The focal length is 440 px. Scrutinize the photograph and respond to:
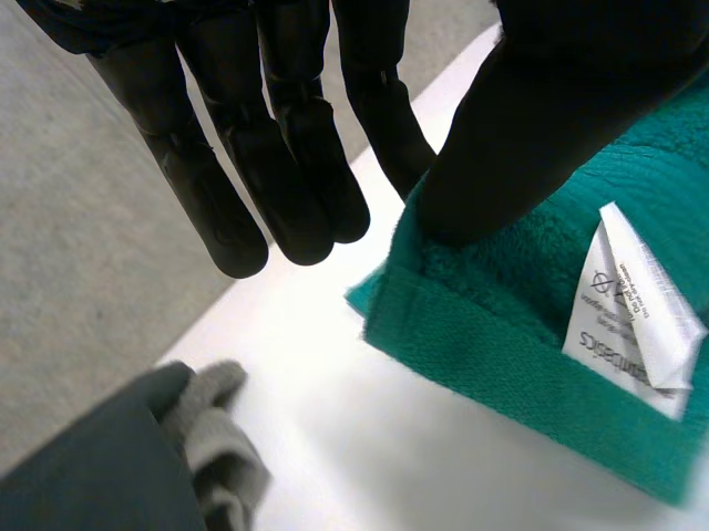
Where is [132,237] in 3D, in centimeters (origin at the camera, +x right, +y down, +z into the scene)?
(-30.0, -4.3, 58.2)

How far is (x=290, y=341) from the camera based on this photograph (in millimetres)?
395

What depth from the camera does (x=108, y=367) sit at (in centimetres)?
58.0

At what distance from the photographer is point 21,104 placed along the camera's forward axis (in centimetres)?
51.0

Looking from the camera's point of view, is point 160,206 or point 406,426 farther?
point 160,206

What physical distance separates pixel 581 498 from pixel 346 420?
0.468 ft

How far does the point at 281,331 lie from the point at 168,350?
0.919 feet

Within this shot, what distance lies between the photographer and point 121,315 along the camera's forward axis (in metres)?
0.582

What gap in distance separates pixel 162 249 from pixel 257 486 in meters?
0.429

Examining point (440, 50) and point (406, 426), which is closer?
point (406, 426)

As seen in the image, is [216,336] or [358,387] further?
[216,336]

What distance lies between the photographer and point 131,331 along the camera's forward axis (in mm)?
590

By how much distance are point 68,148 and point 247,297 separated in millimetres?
288

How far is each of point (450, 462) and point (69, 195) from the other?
55.7 centimetres

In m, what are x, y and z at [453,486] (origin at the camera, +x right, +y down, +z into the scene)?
(0.045, 0.100, 0.199)

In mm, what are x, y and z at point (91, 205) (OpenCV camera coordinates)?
(-339, -82, 554)

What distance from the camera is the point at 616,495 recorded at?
6.29 inches

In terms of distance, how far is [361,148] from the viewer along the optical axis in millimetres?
751

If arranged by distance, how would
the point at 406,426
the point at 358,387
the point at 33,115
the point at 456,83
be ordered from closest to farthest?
the point at 406,426 < the point at 358,387 < the point at 33,115 < the point at 456,83

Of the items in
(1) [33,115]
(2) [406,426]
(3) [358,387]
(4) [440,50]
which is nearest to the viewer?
(2) [406,426]

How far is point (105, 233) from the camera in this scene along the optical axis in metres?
0.565

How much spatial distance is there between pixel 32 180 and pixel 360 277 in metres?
0.429

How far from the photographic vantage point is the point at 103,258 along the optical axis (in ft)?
1.858
